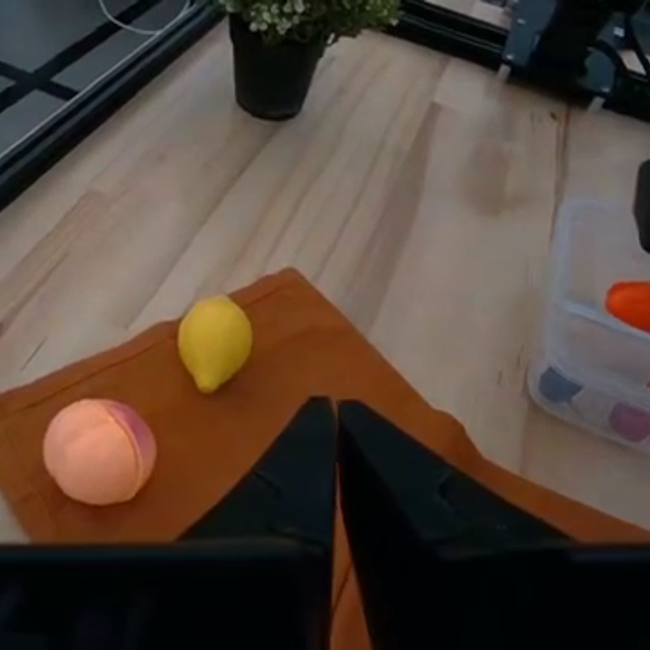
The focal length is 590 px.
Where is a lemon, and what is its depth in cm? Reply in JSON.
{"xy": [213, 340], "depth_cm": 32.9}
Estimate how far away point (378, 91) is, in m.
0.602
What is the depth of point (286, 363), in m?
0.368
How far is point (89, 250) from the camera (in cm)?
40.6
